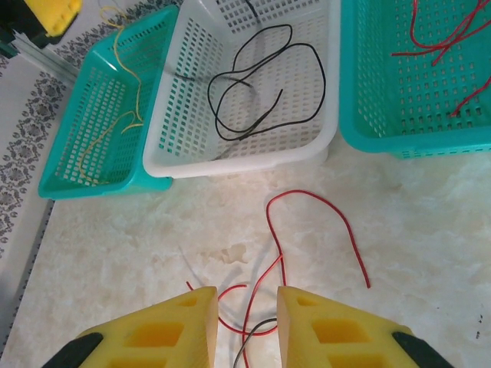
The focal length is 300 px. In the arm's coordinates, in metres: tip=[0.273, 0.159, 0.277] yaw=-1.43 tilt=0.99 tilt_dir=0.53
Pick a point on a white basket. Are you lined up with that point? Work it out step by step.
White basket: pixel (182, 147)
Going straight down, the gripper lands at: (380, 317)
Offset right in the picture ≈ -0.227 m
Offset up in the picture ≈ 0.240 m
Picture right, in the arm's axes = (cos(yaw), sin(yaw)) = (cos(-1.43), sin(-1.43)) = (0.140, -0.990)
Picture up, in the arm's axes = (-sin(yaw), cos(yaw)) = (0.990, 0.140)
Move = offset right * picture right + offset up * picture up = -0.227 * (0.140, -0.990) + 0.240 * (0.990, 0.140) = (0.206, 0.258) m
New position = tip + move = (0.273, 0.159) + (0.206, 0.258) = (0.479, 0.417) m
Distance to move = sqrt(0.206^2 + 0.258^2) = 0.330 m
Lined up (within 0.02 m)? 0.330 >= 0.02, so no
